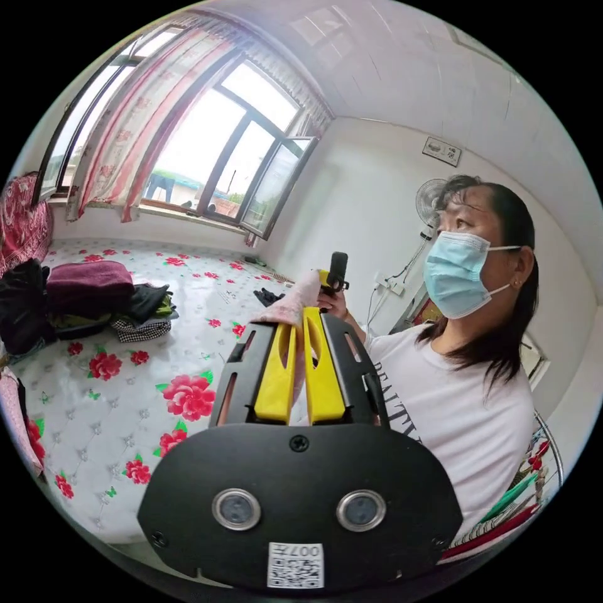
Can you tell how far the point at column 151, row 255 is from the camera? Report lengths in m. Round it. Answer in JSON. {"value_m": 1.15}
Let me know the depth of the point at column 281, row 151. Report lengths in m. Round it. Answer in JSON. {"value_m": 1.80}
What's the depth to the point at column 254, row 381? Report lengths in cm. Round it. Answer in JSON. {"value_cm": 7}
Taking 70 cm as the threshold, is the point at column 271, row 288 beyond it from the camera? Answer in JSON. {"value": true}
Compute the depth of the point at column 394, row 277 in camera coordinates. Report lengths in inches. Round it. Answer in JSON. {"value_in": 65}
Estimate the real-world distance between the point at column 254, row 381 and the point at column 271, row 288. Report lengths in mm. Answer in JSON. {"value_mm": 1774}
